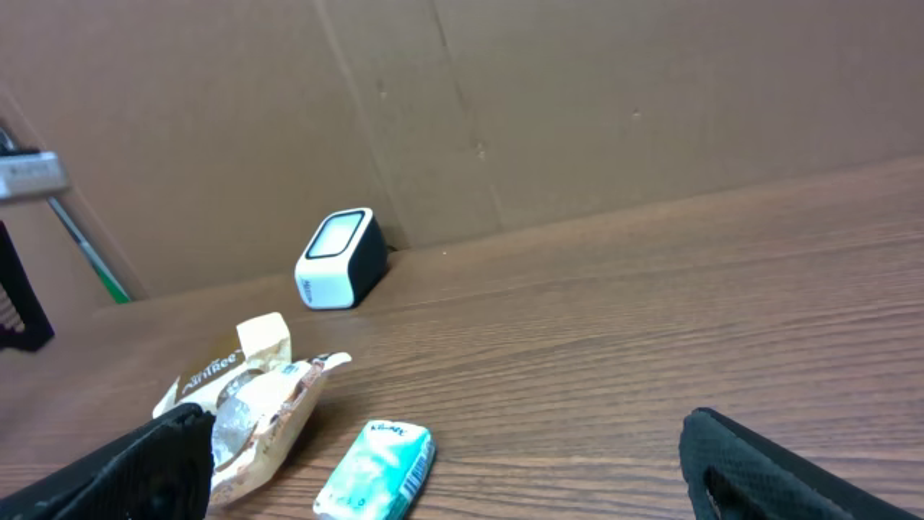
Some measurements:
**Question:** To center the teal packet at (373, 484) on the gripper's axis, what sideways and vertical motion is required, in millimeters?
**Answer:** 54 left, 181 down

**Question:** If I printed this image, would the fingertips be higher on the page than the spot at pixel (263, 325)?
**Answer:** no

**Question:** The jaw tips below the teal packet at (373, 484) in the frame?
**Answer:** no

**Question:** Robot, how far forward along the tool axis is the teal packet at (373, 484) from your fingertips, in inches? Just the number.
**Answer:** 5.4

